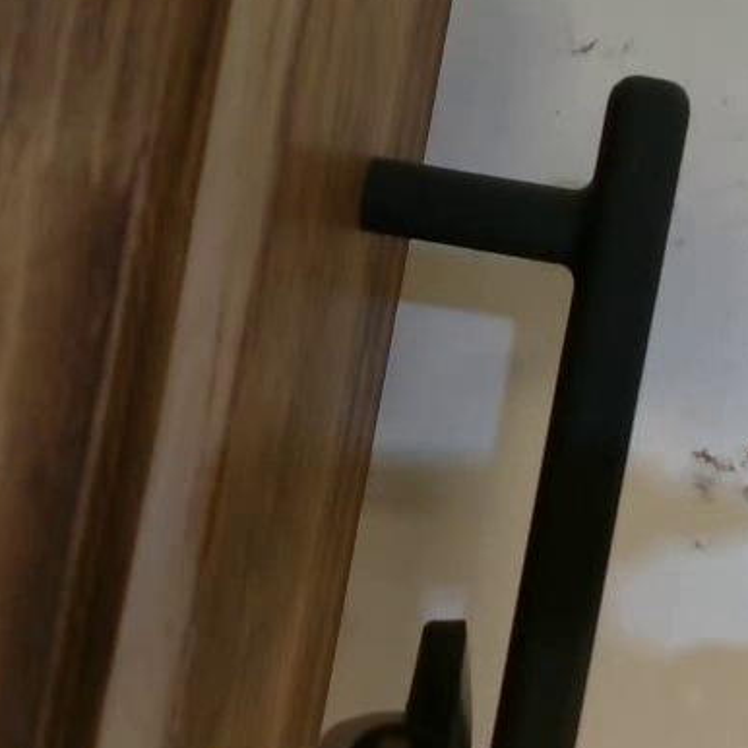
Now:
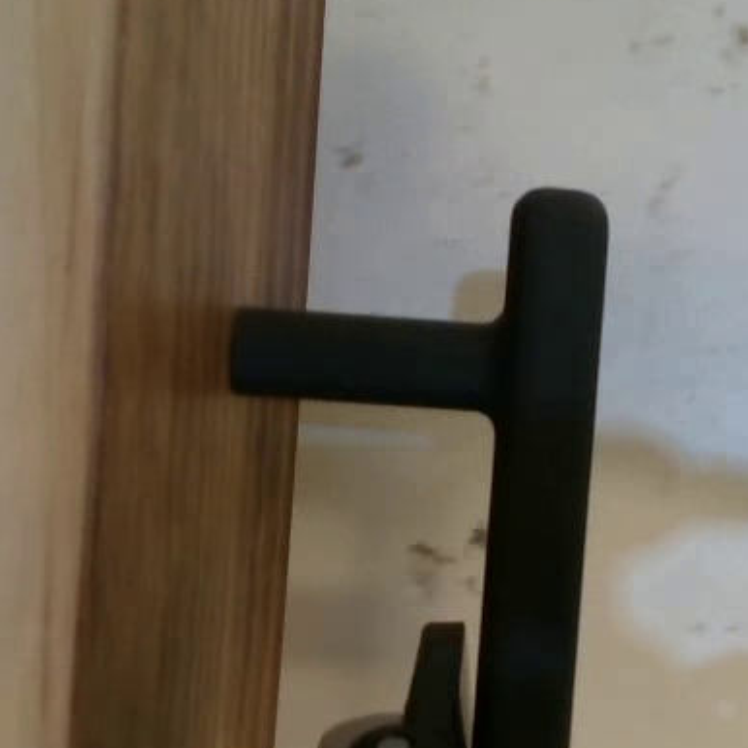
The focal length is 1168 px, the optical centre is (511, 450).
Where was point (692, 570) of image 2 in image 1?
out of view
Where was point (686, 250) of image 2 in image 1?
out of view
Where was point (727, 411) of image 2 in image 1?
out of view
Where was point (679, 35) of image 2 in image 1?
out of view
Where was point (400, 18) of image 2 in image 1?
out of view
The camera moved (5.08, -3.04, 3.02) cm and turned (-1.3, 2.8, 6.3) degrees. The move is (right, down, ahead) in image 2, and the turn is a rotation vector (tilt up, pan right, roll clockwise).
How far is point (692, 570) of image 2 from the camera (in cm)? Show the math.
In image 1: out of view, so can't triangulate
Depth by eye: about 24.4 cm
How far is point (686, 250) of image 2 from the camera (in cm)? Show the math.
In image 1: out of view, so can't triangulate
Depth by eye: about 24.4 cm
